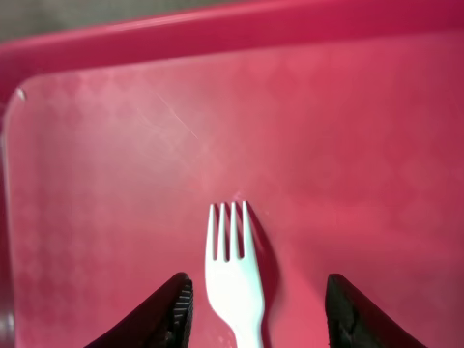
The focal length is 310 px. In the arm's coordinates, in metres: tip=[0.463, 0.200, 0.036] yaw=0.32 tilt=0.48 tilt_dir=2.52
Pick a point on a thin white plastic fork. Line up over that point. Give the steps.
Thin white plastic fork: pixel (234, 286)
Where the gripper would land: (286, 250)
Offset right in the picture ≈ -0.021 m
Offset up in the picture ≈ -0.014 m
Picture right, in the arm's axes = (cos(yaw), sin(yaw)) = (cos(0.32), sin(0.32)) = (0.949, 0.315)
Picture up, in the arm's axes = (-sin(yaw), cos(yaw)) = (-0.315, 0.949)
Move = offset right · picture right + offset up · picture up = -0.021 · (0.949, 0.315) + (-0.014) · (-0.315, 0.949) = (-0.016, -0.020) m
Goal = tip + move = (0.463, 0.200) + (-0.016, -0.020) = (0.447, 0.180) m
Length of the move = √((-0.016)² + (-0.020)²) = 0.026 m
Already lined up (within 0.02 m)? 0.026 ≥ 0.02, so no
